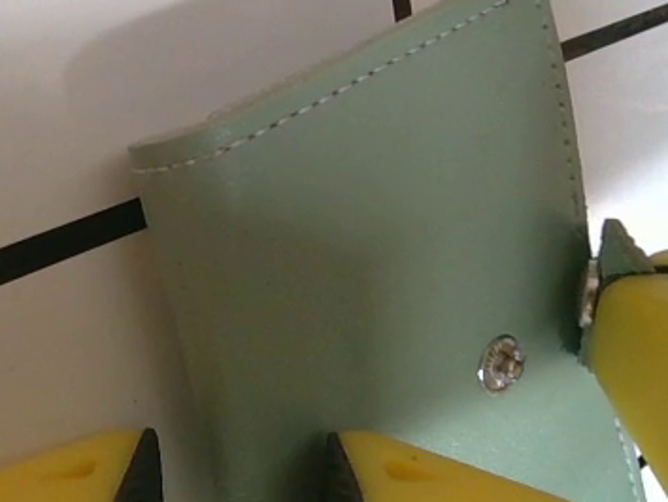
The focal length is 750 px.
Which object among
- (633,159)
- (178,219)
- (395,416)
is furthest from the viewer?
(633,159)

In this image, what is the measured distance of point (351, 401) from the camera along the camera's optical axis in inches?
3.72

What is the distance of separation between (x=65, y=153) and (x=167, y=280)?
1.8 cm

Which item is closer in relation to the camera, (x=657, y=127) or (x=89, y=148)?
(x=89, y=148)

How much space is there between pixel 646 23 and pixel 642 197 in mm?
37

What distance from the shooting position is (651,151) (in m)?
0.173

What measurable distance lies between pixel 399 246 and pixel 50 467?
4.8 cm

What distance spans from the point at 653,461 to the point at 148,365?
0.066m

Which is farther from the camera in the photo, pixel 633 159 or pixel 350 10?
pixel 633 159

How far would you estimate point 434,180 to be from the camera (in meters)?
0.097

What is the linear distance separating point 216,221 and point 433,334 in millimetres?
37

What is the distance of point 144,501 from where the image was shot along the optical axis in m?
0.086

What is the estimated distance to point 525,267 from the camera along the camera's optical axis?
11.2cm

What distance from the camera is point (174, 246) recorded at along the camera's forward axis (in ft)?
0.260

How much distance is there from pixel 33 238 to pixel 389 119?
44mm

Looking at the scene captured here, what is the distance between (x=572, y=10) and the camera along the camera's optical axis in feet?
0.475

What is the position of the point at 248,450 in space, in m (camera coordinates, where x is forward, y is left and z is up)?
(0.086, 0.010, -0.023)

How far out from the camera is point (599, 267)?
11.7 cm

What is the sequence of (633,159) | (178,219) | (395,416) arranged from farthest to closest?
(633,159) → (395,416) → (178,219)

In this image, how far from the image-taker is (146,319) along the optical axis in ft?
0.300

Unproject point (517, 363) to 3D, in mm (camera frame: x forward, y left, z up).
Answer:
(114, -26, -16)

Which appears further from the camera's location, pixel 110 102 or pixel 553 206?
pixel 553 206

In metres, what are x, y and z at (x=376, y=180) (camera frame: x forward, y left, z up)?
(0.091, -0.005, 0.009)
